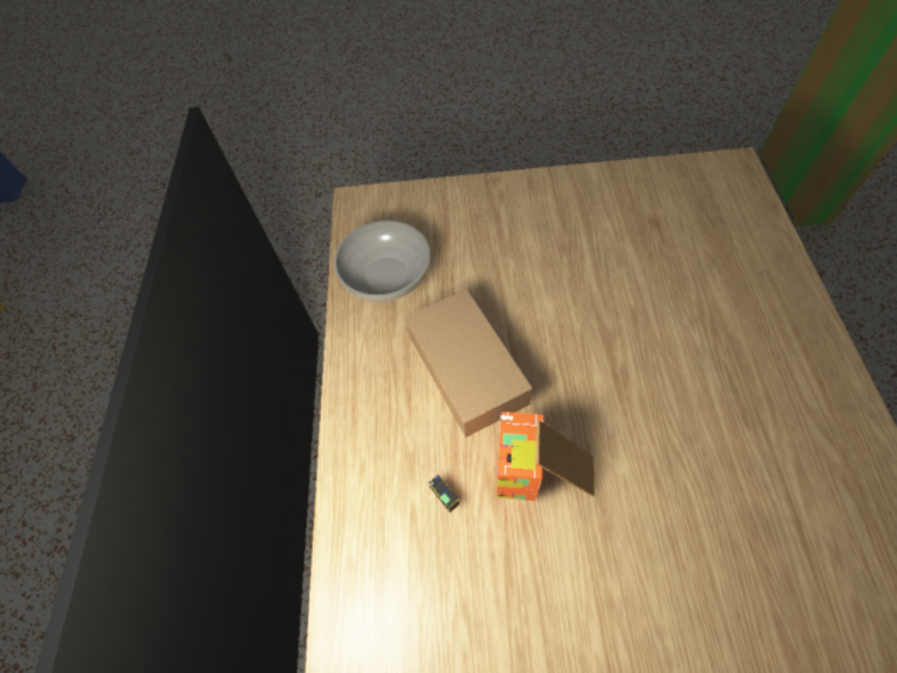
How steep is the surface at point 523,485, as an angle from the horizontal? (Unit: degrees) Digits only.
90
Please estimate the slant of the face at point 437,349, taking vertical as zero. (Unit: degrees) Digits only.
90
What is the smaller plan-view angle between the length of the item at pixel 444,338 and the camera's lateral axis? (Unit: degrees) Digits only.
63
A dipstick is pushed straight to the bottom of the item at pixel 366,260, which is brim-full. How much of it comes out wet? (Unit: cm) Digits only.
6.0
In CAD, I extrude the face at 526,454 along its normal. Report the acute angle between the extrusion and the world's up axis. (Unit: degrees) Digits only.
0
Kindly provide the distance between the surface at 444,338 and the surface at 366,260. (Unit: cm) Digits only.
31.2
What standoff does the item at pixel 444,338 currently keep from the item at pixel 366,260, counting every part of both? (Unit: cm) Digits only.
6.5
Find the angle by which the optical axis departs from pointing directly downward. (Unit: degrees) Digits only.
31
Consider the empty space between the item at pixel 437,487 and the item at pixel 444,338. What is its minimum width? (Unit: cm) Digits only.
8.9
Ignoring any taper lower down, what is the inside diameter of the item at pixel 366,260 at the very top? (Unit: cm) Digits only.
19.3
